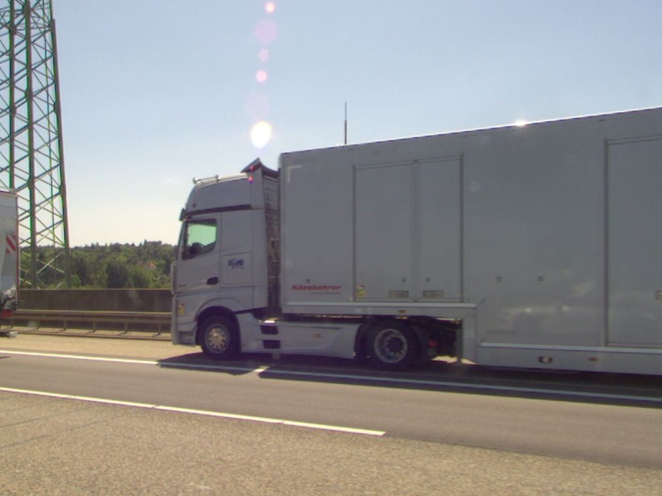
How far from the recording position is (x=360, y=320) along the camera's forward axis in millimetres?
12668

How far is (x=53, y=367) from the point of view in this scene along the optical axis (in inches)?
458

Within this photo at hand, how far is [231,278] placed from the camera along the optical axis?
43.2 ft

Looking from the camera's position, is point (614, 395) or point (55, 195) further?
point (55, 195)

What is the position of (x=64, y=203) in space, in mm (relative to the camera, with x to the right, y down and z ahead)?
(-25400, -4145, 59162)

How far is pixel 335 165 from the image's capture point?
12.4 meters

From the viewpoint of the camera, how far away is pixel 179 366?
1213 cm

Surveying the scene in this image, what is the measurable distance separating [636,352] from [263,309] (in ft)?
20.9

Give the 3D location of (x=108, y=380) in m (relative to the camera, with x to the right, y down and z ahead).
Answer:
(-3.63, 2.08, 10.10)

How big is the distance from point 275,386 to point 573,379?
4.87 m

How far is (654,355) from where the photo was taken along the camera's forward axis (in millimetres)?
10323

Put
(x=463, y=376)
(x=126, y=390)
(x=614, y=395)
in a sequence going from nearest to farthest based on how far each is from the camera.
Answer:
(x=126, y=390) → (x=614, y=395) → (x=463, y=376)

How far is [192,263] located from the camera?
538 inches

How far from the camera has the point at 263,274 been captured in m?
12.9

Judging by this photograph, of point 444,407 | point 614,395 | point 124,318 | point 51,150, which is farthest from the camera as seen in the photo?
point 51,150

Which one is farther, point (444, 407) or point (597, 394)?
point (597, 394)

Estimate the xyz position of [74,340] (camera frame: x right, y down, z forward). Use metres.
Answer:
(-7.56, 2.60, 18.16)

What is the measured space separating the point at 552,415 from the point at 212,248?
307 inches

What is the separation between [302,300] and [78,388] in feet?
15.7

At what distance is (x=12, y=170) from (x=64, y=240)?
28.0 feet

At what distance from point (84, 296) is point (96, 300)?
0.57 metres

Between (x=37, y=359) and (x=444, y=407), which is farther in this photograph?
(x=37, y=359)

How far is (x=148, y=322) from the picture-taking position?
61.0 ft
